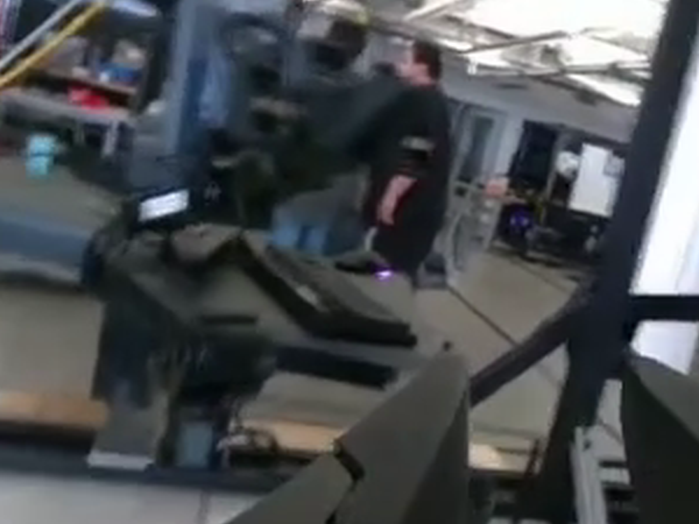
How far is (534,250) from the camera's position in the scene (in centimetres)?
429.8

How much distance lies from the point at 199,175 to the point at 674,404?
623 millimetres

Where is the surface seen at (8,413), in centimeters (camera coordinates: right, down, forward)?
(-30.6, 13.8, 74.8)

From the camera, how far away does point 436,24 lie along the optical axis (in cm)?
432.9

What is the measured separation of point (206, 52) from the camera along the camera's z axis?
2.244 ft

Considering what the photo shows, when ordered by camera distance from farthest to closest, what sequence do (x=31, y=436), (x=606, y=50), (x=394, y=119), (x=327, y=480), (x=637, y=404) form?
1. (x=606, y=50)
2. (x=31, y=436)
3. (x=394, y=119)
4. (x=637, y=404)
5. (x=327, y=480)

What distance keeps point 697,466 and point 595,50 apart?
178.33 inches

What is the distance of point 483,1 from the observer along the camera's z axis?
4.247 metres

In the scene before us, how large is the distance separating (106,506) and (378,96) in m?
0.398

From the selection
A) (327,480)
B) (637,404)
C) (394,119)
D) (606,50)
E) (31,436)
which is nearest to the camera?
(327,480)

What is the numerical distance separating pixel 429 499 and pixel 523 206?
4.346m

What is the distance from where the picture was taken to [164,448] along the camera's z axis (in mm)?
698

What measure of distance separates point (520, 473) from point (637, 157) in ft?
1.056

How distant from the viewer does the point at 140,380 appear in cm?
71.6

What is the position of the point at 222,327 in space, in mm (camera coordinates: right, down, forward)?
(-103, 54, 659)

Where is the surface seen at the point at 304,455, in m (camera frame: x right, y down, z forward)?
(-0.041, 0.189, 0.758)

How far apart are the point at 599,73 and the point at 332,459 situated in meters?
4.544

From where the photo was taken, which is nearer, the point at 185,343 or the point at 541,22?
the point at 185,343

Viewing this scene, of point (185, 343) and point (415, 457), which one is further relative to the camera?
point (185, 343)

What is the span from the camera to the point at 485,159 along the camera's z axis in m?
4.356

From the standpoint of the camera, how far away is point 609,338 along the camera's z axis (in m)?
0.659

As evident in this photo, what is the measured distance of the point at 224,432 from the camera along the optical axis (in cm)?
69.5
